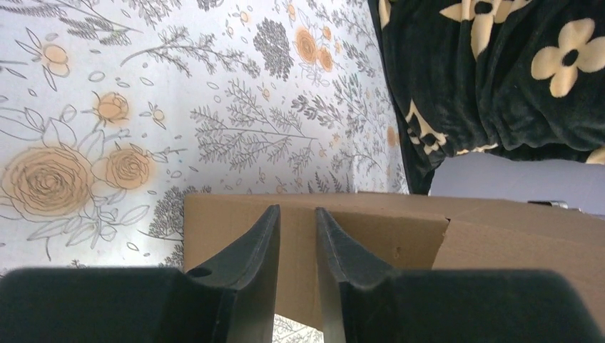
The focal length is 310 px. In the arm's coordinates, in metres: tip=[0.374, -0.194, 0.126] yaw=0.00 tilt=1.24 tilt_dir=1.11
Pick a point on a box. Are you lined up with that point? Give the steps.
Box: at (423, 231)
Spot straight below the gripper: (169, 213)
Error right in the image ~ 0.021 m
Error up in the image ~ -0.008 m
Image right, in the arm's axes = (cos(yaw), sin(yaw)) = (cos(0.00), sin(0.00)) = (1.000, 0.000)
Image up, in the arm's axes = (-sin(yaw), cos(yaw)) = (0.000, 1.000)
Move = error right * image right + error up * image up = 0.021 * (1.000, 0.000) + (-0.008) * (0.000, 1.000) = (0.021, -0.008) m
New position = tip + move = (0.374, -0.194) + (0.021, -0.008) = (0.395, -0.202) m
Distance to move = sqrt(0.021**2 + (-0.008)**2) = 0.022 m
Lined up (within 0.02 m)? 0.022 >= 0.02, so no
